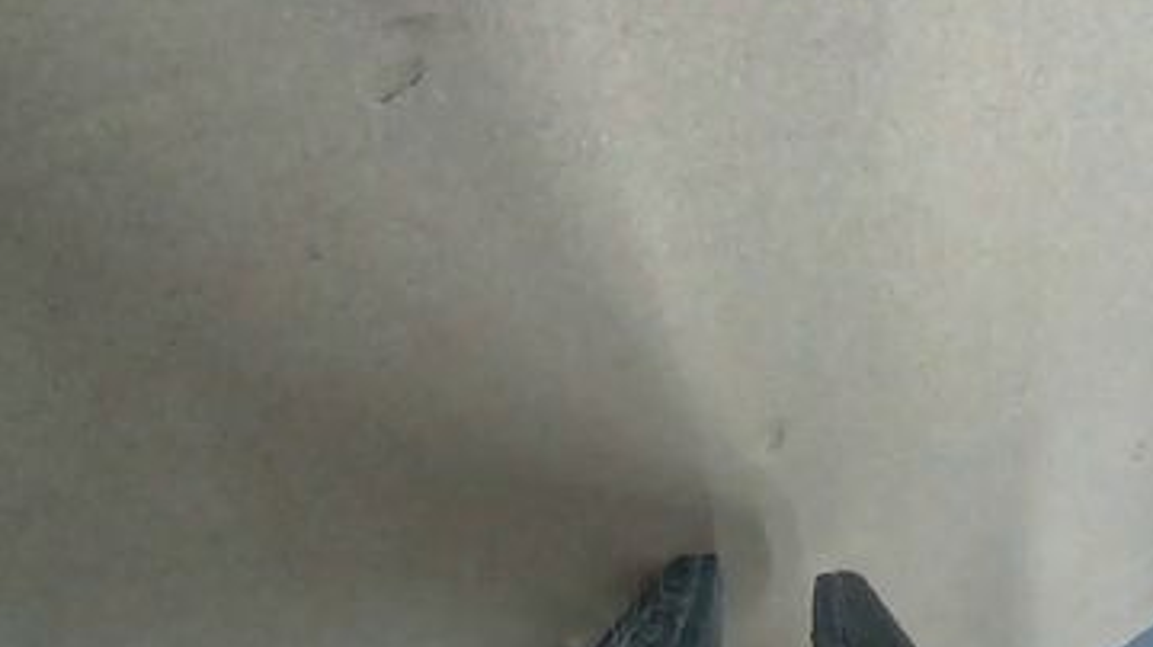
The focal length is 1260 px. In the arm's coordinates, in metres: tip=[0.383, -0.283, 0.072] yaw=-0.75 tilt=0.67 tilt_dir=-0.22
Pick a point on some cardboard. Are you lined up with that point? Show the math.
Cardboard: pixel (392, 152)
Where the gripper would land if it went straight down: (695, 522)
Gap right in the picture ≈ -0.029 m
Gap up in the picture ≈ 0.053 m
Picture right, in the arm's axes = (cos(yaw), sin(yaw)) = (cos(-0.75), sin(-0.75)) = (0.732, -0.682)
Picture up, in the arm's axes = (-sin(yaw), cos(yaw)) = (0.682, 0.732)
Move = gap right × picture right + gap up × picture up = -0.029 × (0.732, -0.682) + 0.053 × (0.682, 0.732) = (0.015, 0.059) m
New position = tip + move = (0.383, -0.283) + (0.015, 0.059) = (0.398, -0.224) m
Length of the move = √(0.015² + 0.059²) = 0.061 m
Lined up (within 0.02 m)? 0.061 ≥ 0.02, so no
